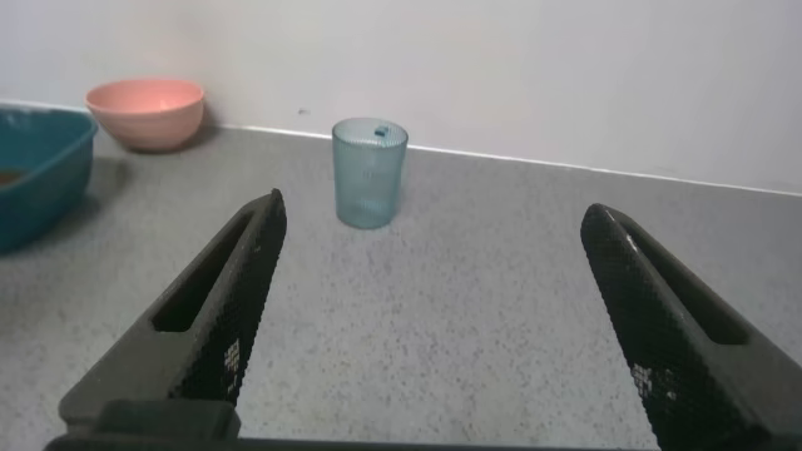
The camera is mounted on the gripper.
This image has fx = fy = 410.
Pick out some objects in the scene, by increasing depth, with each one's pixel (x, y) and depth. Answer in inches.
1. blue glass cup: [369, 153], 16.5 in
2. teal plastic basin: [45, 154], 19.1 in
3. pink bowl: [143, 114], 20.4 in

